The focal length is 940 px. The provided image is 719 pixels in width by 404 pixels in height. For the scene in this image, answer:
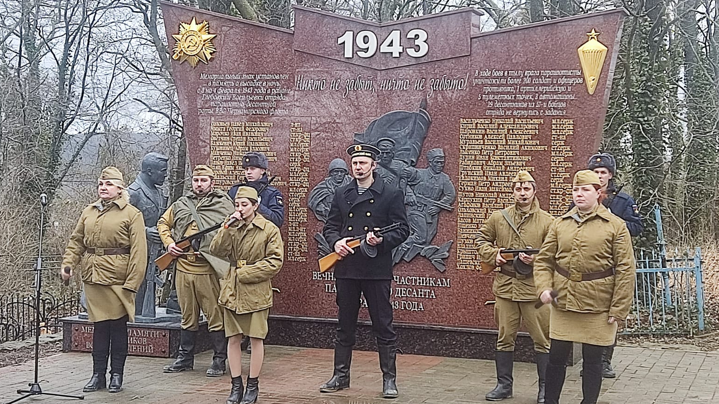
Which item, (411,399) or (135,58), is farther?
(135,58)

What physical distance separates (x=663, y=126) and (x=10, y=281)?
10.7m

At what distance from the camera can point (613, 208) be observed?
8.63 meters

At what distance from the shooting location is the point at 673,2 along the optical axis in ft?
47.8

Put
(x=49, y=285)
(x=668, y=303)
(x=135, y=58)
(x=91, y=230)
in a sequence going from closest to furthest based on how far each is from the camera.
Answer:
(x=91, y=230) < (x=668, y=303) < (x=49, y=285) < (x=135, y=58)

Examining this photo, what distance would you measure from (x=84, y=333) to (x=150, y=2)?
32.7ft

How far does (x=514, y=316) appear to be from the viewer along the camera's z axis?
7.85m

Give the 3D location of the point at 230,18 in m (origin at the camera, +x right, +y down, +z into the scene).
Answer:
(-1.47, -2.10, 10.71)

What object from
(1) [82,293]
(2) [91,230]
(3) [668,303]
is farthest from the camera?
(3) [668,303]

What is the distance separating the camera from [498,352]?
7.89m

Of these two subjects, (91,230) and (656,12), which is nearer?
(91,230)

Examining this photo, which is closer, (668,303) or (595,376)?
(595,376)

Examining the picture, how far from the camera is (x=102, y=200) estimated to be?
7.95 metres

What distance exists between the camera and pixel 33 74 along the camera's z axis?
22240mm

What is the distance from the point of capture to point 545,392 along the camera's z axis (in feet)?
22.8

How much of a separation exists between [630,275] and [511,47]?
3.65 meters

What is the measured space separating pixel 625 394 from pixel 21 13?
17.5 metres

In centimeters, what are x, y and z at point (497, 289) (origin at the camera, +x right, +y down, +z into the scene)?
(117, 75, 793)

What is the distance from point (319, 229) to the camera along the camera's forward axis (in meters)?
10.2

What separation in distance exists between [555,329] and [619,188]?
2772mm

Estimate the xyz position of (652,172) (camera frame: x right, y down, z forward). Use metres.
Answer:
(4.50, -0.45, 14.36)

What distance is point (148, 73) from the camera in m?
18.4

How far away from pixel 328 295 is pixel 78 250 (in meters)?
3.14
